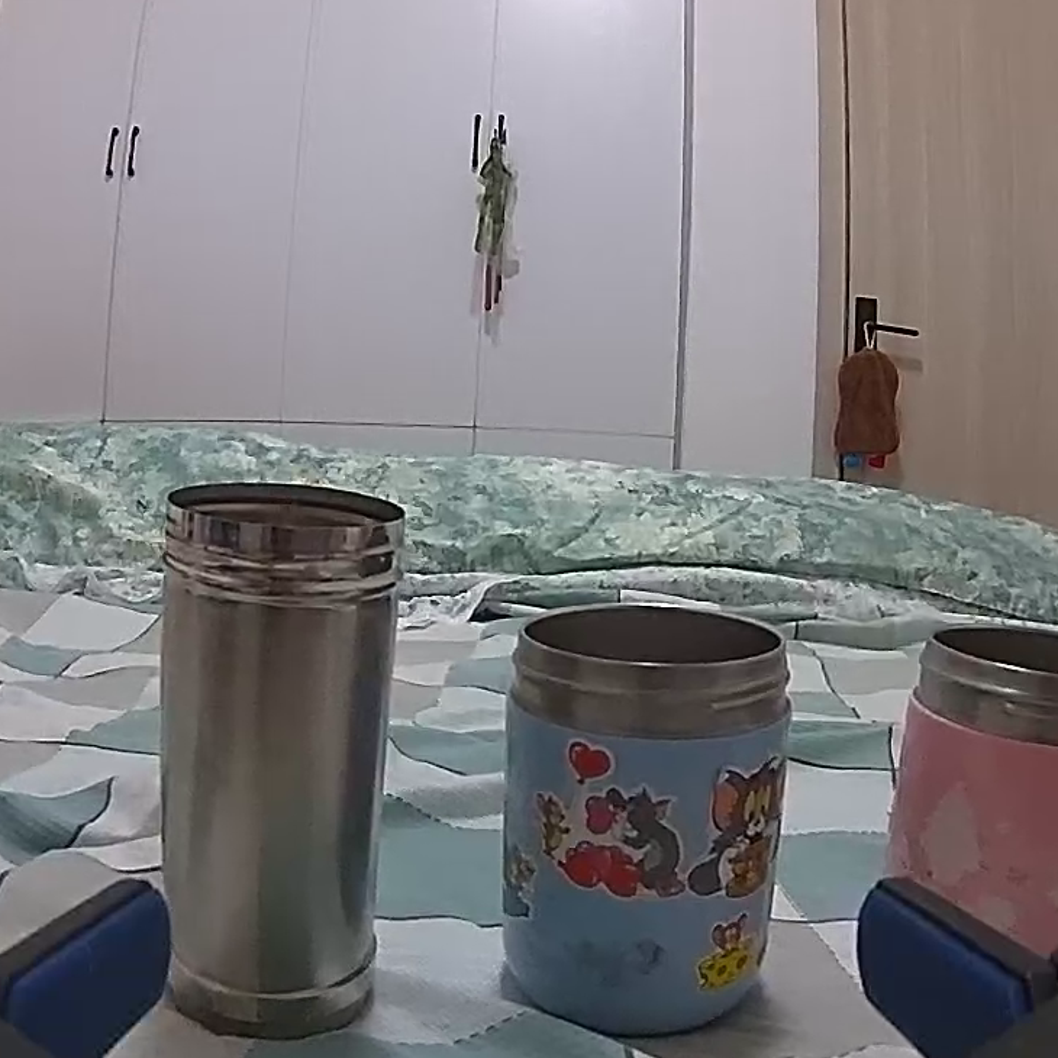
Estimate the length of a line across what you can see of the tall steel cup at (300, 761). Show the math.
True size ≈ 6.0 cm
Endpoints: (162, 753), (384, 767)
Size in the image = √((384 − 162)² + (767 − 753)²) = 222 px
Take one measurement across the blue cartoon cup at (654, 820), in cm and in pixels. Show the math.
True size ≈ 7.9 cm
Endpoints: (502, 813), (780, 827)
Size in the image = √((780 − 502)² + (827 − 813)²) = 278 px
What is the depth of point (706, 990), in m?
0.29
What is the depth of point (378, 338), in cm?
232.8
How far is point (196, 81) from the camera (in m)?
2.26
